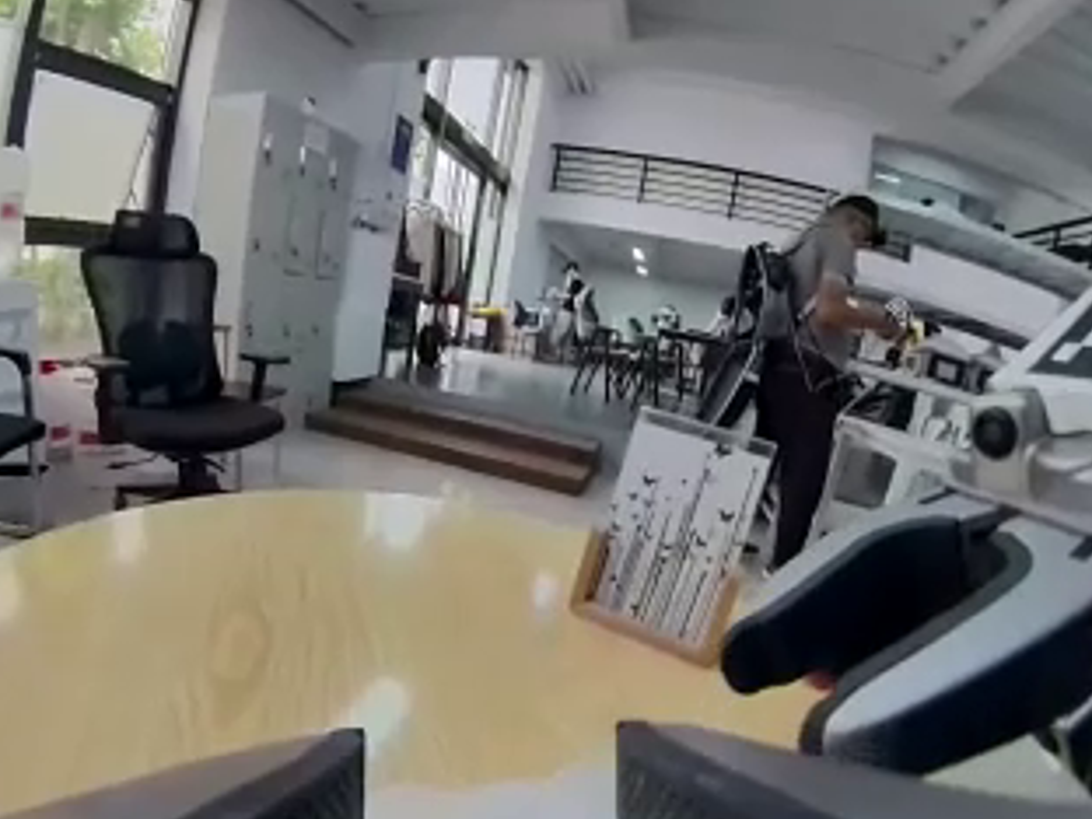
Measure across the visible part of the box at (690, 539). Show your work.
Real size ≈ 8.8 cm
Endpoints: (611, 512), (740, 556)
Size in pixels = √((740 - 611)² + (556 - 512)²) = 136 px
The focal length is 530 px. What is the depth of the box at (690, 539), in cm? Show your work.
Depth = focal length × real size / size in pixels = 530 × 8.8 / 136 = 34.3 cm
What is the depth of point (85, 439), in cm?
197.5
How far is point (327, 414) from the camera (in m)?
3.38
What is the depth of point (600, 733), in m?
0.26
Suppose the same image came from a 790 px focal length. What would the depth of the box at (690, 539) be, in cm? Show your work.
Depth = focal length × real size / size in pixels = 790 × 8.8 / 136 = 51.1 cm
